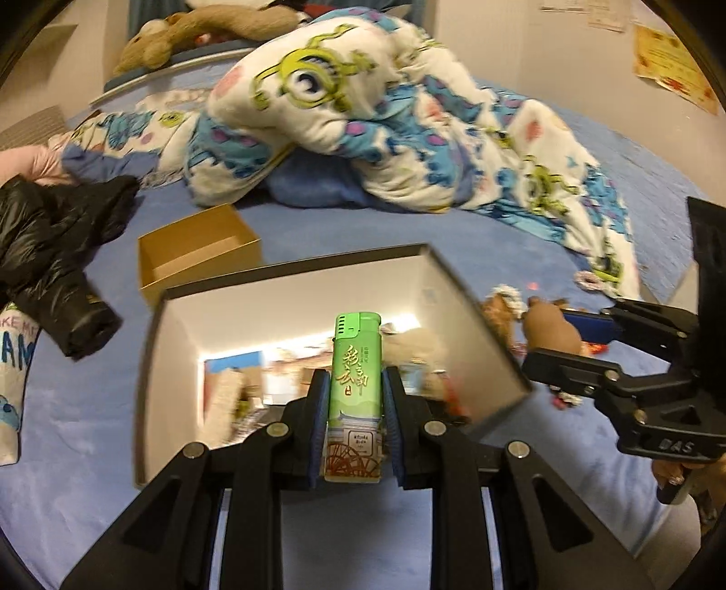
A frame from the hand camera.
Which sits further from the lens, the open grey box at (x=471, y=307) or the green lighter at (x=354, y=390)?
the open grey box

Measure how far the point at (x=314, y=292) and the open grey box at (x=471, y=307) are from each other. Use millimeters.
167 millimeters

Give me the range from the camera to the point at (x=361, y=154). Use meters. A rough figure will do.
0.49 meters

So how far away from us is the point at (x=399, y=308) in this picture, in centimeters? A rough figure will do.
37 centimeters

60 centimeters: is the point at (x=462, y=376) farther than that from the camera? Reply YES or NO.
NO

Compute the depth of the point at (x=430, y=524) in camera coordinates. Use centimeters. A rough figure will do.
20 centimeters

